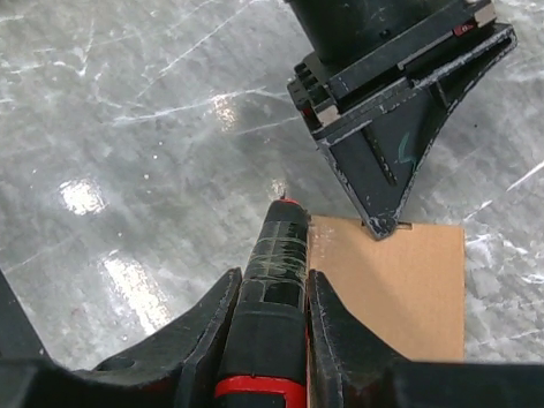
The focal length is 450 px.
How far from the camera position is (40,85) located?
1.123ft

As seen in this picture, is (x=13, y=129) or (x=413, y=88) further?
(x=13, y=129)

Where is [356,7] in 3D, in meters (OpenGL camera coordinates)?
(0.037, 0.085, -0.199)

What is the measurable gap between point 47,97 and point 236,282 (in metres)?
0.279

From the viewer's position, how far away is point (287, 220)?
6.37 inches

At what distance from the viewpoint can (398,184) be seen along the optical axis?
0.244 meters

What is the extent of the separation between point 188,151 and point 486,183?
217mm

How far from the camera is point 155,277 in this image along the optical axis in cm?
31.2

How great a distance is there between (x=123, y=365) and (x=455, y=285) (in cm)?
22.6

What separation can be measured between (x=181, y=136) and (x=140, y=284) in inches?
4.27

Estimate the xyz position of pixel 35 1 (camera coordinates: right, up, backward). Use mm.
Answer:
(-180, 153, -356)

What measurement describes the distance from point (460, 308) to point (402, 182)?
8.2 centimetres

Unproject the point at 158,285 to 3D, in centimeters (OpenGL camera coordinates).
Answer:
(-7.8, -5.6, -31.1)

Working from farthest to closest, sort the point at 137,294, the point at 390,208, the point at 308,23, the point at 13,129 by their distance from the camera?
the point at 13,129
the point at 137,294
the point at 390,208
the point at 308,23

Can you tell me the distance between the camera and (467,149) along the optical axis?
0.328 meters

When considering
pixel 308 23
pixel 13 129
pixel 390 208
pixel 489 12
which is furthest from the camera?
pixel 13 129

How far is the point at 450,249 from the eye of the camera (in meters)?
0.260

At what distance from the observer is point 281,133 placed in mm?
332

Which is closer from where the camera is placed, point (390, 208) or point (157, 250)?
point (390, 208)

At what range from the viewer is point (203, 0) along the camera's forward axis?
355 mm

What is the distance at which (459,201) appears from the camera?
32.1 cm

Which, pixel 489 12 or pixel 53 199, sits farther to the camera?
pixel 53 199
